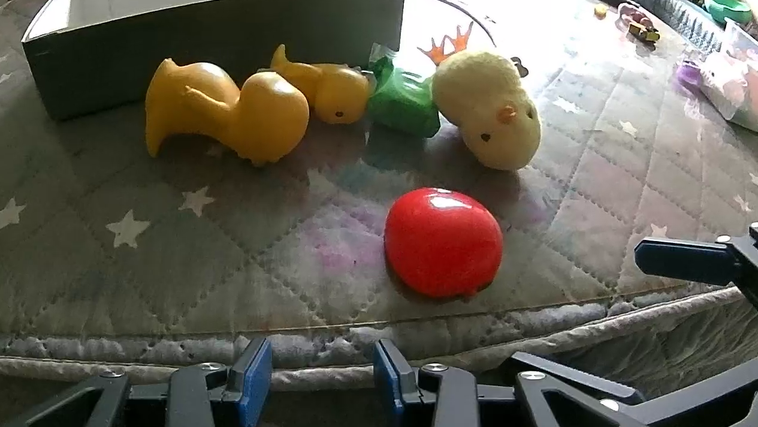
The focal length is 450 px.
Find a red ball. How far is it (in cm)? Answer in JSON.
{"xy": [444, 242], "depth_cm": 18.6}
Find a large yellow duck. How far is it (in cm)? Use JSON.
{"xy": [225, 113], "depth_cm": 22.5}
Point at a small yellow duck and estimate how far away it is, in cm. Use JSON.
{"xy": [330, 89], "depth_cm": 25.5}
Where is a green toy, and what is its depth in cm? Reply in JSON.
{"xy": [405, 104], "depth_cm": 25.4}
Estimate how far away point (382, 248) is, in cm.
21.3
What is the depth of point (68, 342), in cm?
17.6
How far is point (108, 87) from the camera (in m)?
0.278
